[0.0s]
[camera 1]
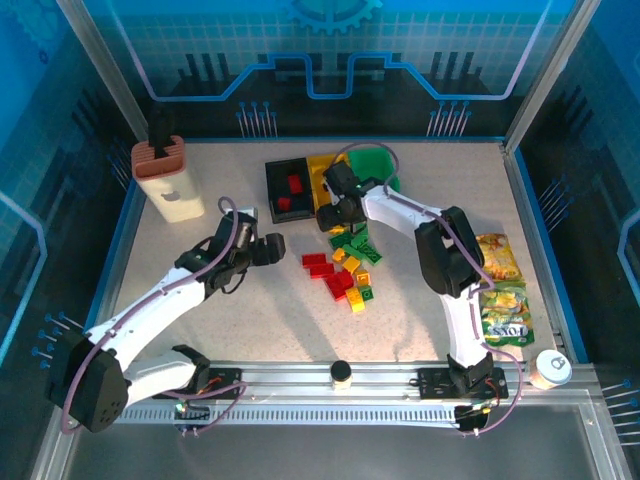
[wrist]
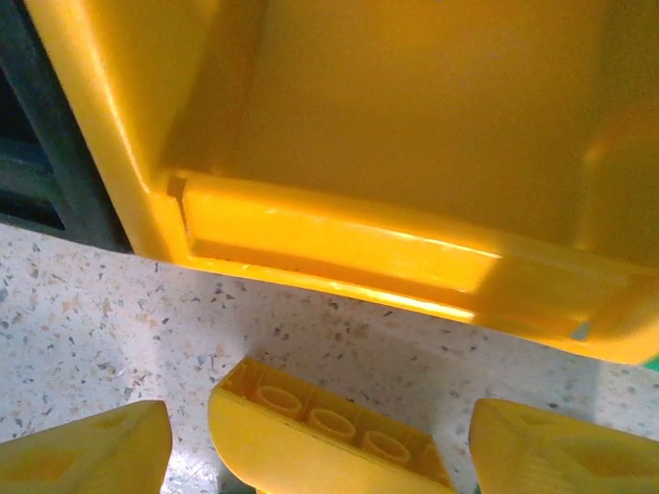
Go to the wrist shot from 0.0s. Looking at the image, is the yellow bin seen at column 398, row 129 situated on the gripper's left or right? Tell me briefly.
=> My answer: right.
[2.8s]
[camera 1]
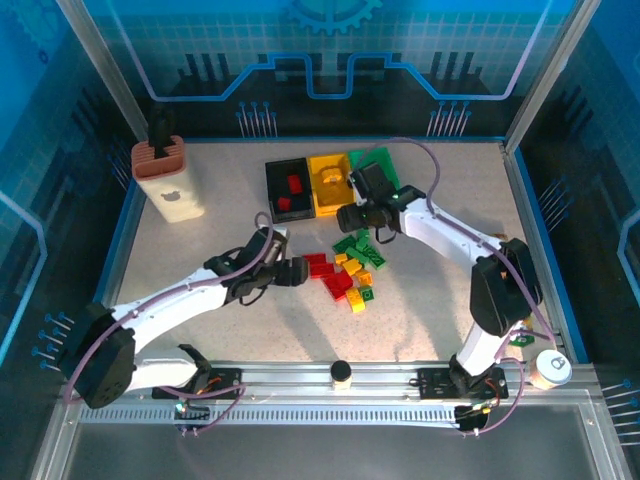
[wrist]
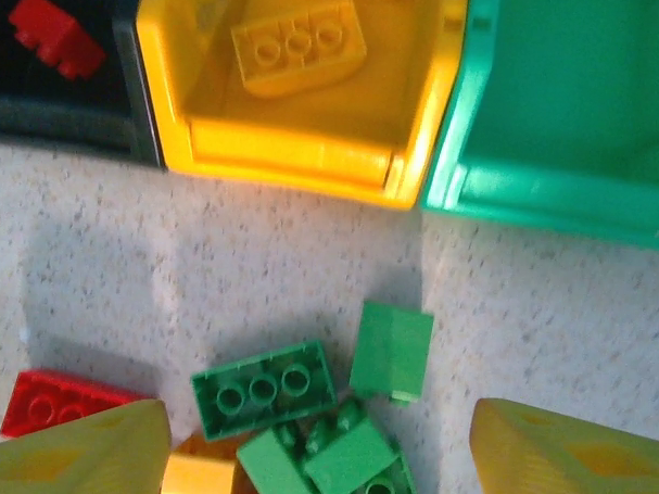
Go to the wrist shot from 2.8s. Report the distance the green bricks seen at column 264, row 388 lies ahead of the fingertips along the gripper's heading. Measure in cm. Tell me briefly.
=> Something like 8.7 cm.
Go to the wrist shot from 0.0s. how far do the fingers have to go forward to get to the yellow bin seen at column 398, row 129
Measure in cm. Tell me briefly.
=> Approximately 6.1 cm.
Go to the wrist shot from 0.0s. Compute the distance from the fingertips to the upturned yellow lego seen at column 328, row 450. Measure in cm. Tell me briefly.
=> Distance is 1.3 cm.
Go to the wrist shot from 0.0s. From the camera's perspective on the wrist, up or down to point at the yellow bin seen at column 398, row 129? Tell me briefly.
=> Up, in its own frame.
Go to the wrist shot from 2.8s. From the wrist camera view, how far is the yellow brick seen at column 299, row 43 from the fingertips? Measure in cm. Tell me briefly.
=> 18.9 cm, roughly.
